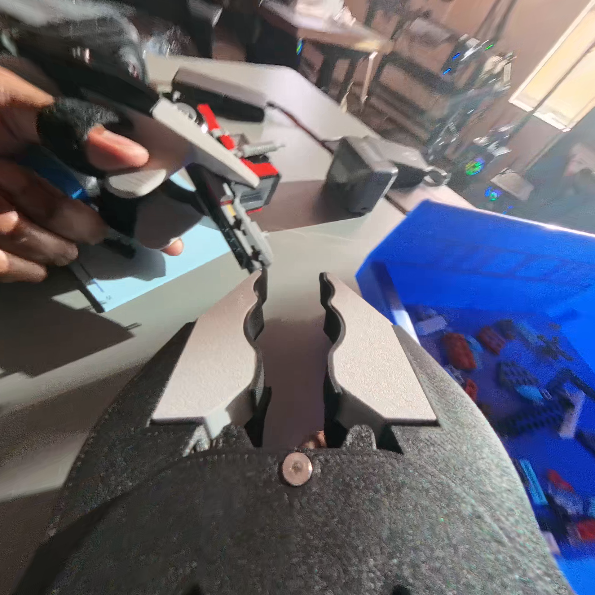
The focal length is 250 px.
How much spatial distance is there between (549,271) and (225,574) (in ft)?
1.096

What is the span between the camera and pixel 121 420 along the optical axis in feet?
0.203

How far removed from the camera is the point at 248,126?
0.365 metres

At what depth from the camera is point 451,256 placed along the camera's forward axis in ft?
0.671

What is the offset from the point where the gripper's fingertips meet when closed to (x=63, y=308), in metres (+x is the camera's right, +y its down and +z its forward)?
(-0.148, 0.022, 0.007)

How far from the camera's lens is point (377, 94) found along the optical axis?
2.598 metres

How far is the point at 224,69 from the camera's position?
1.507ft

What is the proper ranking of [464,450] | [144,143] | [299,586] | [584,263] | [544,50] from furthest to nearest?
[544,50] → [584,263] → [144,143] → [464,450] → [299,586]

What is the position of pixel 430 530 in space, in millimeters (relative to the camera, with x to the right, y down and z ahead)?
(23, 40, 43)

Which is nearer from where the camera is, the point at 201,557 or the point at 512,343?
the point at 201,557

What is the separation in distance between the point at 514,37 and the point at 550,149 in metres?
1.130

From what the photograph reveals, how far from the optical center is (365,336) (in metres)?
0.090

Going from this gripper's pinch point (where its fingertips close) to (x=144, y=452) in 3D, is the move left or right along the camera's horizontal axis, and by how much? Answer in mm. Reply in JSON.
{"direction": "left", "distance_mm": 33}

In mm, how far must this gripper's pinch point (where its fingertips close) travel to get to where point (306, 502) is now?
119

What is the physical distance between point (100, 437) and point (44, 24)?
0.261 metres

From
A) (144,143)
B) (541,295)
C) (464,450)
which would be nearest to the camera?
(464,450)

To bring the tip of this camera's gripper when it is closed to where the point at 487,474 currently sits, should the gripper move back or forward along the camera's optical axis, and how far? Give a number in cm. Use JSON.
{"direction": "back", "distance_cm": 9.9}

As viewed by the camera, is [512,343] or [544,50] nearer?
[512,343]

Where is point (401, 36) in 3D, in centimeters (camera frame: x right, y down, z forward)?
(97.9, -245.4, 234.4)

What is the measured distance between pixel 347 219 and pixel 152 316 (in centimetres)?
23.7

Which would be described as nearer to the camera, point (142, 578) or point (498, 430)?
point (142, 578)

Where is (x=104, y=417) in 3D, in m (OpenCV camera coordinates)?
(-0.048, 0.030, 0.062)

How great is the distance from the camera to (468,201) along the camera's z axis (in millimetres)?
2060

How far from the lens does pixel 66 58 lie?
4.83 inches

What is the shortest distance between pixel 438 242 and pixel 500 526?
181 millimetres

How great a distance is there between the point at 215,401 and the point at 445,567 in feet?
0.180

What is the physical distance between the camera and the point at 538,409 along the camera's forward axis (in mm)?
211
